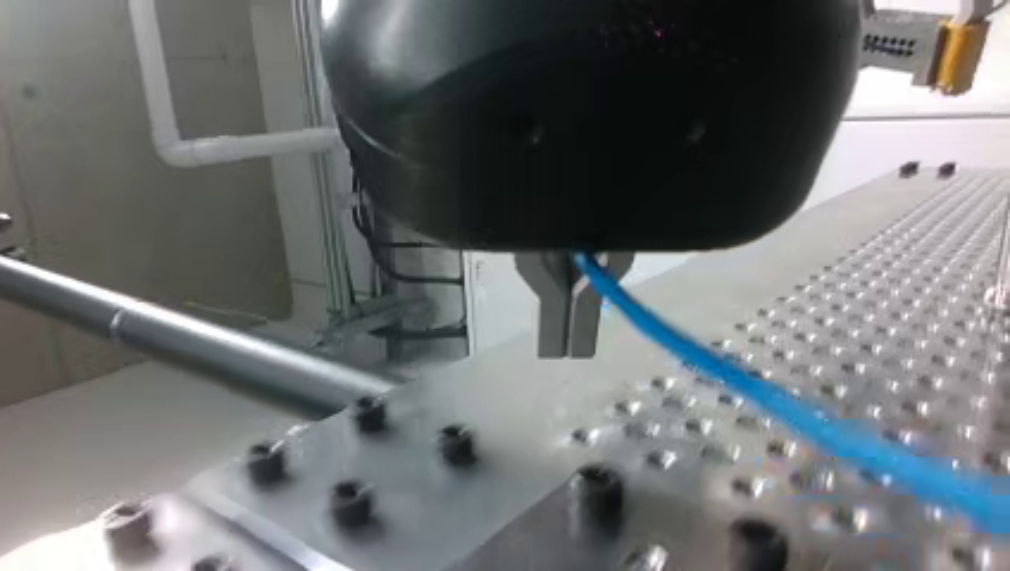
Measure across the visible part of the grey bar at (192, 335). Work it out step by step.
Physical size ≈ 2.5 cm
Edges: (184, 364), (198, 318)
Size in pixels = √((198 − 184)² + (364 − 318)²) = 48 px
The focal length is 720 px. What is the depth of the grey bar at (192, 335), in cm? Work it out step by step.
Depth = focal length × physical size / size in pixels = 720 × 2.5 / 48 = 37.5 cm
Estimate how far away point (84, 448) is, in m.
1.706
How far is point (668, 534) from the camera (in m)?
0.128
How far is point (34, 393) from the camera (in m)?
2.023
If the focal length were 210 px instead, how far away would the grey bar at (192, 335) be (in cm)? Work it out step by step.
Depth = focal length × physical size / size in pixels = 210 × 2.5 / 48 = 10.9 cm
